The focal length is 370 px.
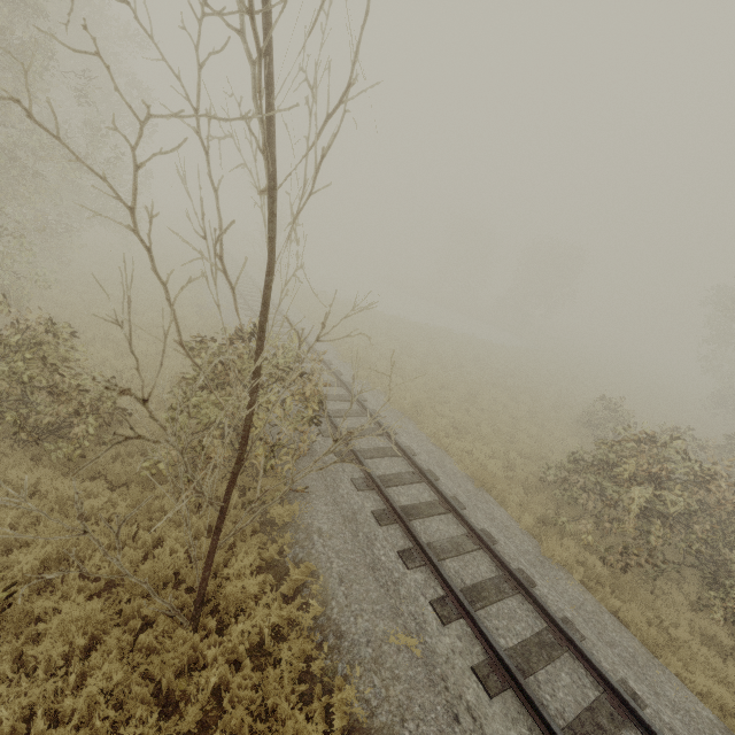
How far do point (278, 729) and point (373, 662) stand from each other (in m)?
1.41

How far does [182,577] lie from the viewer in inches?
237

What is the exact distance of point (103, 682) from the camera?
4.18m

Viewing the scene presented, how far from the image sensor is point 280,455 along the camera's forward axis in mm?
8438

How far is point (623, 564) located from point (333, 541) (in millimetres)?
6963

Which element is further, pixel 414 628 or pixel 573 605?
pixel 573 605

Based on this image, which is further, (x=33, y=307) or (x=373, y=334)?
(x=373, y=334)

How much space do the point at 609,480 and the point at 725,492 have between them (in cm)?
274

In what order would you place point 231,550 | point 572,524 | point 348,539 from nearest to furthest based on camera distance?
point 231,550, point 348,539, point 572,524

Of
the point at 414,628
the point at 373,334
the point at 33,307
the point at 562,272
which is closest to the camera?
the point at 414,628

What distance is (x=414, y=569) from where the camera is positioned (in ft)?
22.1

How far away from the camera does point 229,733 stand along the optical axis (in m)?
4.52

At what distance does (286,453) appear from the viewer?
863cm

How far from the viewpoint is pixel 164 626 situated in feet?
17.0

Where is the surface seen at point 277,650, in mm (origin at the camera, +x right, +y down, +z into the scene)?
(-1350, 4240, 5504)

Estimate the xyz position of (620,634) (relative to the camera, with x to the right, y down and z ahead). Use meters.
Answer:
(4.80, 5.07, 6.97)

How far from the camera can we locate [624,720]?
208 inches

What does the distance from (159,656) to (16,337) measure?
5.34m

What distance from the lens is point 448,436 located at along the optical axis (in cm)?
1366

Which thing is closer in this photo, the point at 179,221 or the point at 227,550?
the point at 227,550

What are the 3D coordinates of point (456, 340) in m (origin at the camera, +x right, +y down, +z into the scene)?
(6.89, -2.09, 28.44)

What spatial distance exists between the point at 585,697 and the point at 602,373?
32.6m
